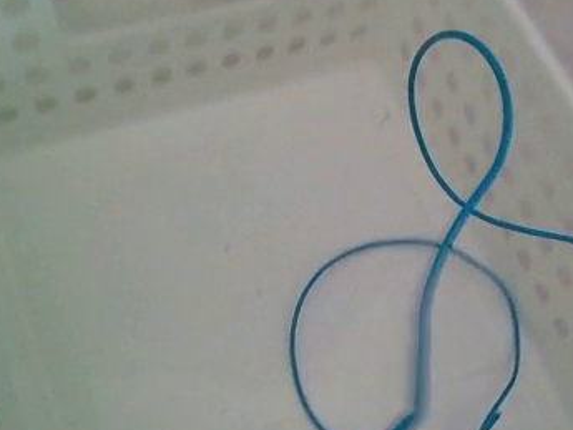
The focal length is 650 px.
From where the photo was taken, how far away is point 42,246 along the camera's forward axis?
9.61 inches

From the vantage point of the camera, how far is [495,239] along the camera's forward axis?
26.1 cm

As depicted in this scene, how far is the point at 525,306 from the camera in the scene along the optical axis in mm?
252

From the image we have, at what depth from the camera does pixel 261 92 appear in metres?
0.288

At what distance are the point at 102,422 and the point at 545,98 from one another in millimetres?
185

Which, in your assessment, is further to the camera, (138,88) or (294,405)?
(138,88)

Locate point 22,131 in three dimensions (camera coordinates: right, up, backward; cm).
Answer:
(-9.9, 3.1, -25.4)

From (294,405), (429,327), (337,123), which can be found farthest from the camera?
(337,123)

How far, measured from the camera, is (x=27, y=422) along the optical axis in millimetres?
214

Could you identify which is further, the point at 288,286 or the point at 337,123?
the point at 337,123

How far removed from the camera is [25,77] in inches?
9.21

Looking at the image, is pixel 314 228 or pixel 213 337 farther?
pixel 314 228

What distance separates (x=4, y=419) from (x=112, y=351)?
0.041 metres

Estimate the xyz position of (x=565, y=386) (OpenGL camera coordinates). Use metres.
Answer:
(0.108, -0.066, -0.241)

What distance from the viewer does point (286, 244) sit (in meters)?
0.259

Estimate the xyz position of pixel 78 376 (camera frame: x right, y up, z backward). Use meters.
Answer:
(-0.071, -0.056, -0.225)

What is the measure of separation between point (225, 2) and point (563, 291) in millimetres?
162

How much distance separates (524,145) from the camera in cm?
23.2

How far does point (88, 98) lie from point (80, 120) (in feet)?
0.035

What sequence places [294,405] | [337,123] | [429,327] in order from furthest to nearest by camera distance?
[337,123] > [429,327] > [294,405]

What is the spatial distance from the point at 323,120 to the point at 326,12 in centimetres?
4.4

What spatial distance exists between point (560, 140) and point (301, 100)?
116 mm

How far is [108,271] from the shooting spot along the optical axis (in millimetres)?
244
